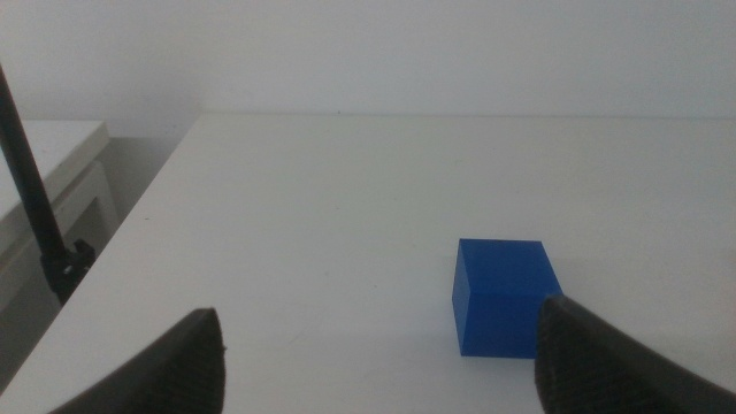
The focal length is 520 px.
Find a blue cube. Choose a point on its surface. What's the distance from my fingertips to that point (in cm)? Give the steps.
Where the fingertips would meet: at (385, 342), depth: about 11.9 cm
Blue cube: at (505, 296), depth: about 28.2 cm
Ahead = object depth - fingertip depth = 28.2 - 11.9 = 16.3 cm
Right of the fingertips: about 7.0 cm
Down from the fingertips: about 1.7 cm
Straight-line distance = sqrt(ahead^2 + right^2 + down^2) = sqrt(16.3^2 + 7.0^2 + 1.7^2) = 17.8 cm
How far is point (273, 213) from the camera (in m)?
0.447
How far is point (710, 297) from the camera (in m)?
0.355
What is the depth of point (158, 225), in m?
0.431
